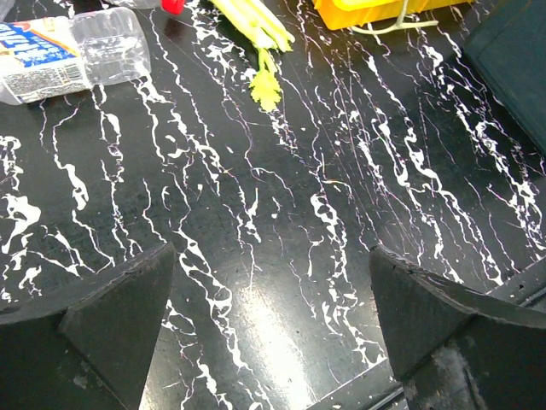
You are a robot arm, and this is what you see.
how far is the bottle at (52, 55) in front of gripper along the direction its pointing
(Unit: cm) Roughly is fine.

Approx. 23 centimetres.

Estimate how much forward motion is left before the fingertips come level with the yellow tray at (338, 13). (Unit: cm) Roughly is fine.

Approx. 42 centimetres.

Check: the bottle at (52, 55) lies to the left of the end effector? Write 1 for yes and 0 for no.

1

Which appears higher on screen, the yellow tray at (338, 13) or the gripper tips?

The yellow tray at (338, 13).

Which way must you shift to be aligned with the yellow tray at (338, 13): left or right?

Right.

